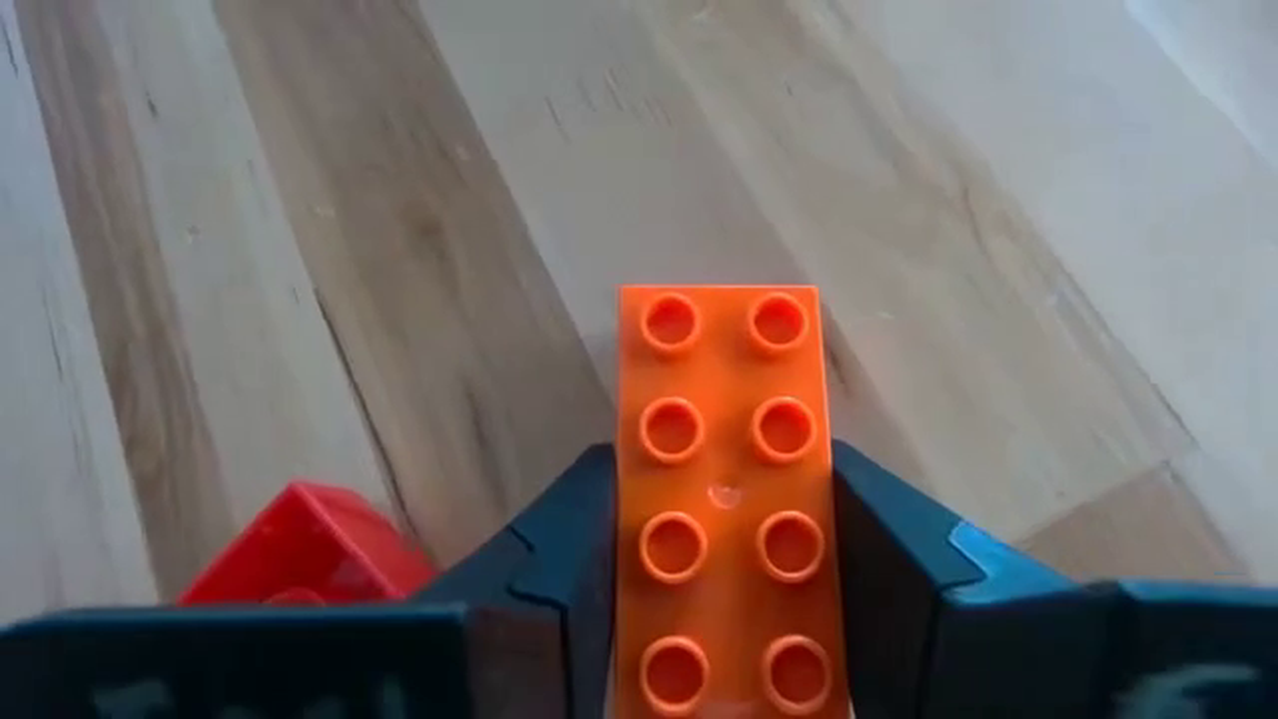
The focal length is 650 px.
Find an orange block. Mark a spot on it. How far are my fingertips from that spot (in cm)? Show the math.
Where the fingertips would meet: at (715, 471), depth ≈ 10.9 cm
Orange block: at (729, 608), depth ≈ 8.5 cm
Ahead = object depth - fingertip depth = 8.5 - 10.9 = -2.4 cm
Right of the fingertips ≈ 0.0 cm
Down from the fingertips ≈ 1.4 cm
Total distance = √(ahead² + right² + down²) = √((-2.4)² + 0.0² + 1.4²) = 2.8 cm
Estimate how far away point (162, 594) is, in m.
0.113
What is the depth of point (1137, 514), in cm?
10.8
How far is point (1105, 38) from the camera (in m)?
0.133
